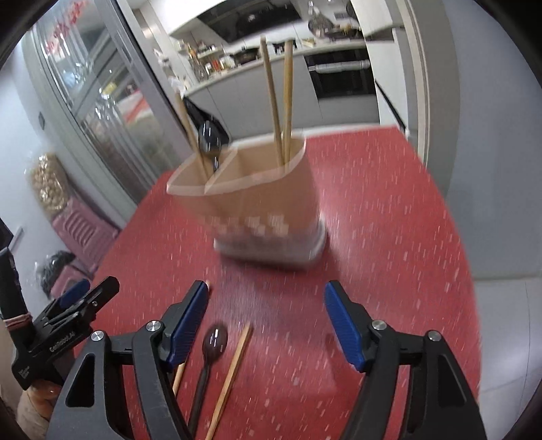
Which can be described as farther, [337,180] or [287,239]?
[337,180]

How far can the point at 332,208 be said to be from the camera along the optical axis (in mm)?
293

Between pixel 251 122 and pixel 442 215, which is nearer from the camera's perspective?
pixel 442 215

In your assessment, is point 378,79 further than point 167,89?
Yes

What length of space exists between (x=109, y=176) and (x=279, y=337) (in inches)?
47.33

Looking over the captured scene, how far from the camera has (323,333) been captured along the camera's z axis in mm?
186

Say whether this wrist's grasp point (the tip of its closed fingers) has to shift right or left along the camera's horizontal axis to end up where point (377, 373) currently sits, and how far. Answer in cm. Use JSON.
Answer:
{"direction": "right", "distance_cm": 3.5}

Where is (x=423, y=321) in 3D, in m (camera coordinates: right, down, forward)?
(0.156, 0.090, 0.148)

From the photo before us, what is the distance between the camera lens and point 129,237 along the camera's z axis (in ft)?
1.566

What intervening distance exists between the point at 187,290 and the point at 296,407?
8.59 inches

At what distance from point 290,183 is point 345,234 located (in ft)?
0.435

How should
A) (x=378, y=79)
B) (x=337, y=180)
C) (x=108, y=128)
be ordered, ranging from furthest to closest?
(x=378, y=79) → (x=108, y=128) → (x=337, y=180)

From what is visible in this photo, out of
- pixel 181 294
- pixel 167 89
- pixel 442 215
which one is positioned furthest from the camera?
pixel 167 89

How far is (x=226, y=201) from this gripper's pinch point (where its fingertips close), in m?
0.093

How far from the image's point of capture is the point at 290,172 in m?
0.152

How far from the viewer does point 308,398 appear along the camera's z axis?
0.145 m

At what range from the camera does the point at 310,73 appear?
1356 millimetres

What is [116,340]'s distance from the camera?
6.3cm

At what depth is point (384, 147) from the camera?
347 millimetres

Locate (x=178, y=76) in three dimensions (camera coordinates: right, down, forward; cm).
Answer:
(-100.6, -177.8, 174.1)

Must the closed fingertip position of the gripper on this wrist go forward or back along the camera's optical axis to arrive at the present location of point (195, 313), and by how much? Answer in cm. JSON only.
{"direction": "back", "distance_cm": 3.7}

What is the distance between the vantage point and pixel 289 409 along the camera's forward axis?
0.143 meters

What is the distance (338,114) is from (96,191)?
1.969 m

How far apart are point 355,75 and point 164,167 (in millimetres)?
1599

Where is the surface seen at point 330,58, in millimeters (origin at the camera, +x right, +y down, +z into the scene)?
(518, -1397, 1189)

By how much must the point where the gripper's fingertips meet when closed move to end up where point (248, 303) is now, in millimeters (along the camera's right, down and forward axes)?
(-22, 50, 110)

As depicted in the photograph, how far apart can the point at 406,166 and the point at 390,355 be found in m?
0.350
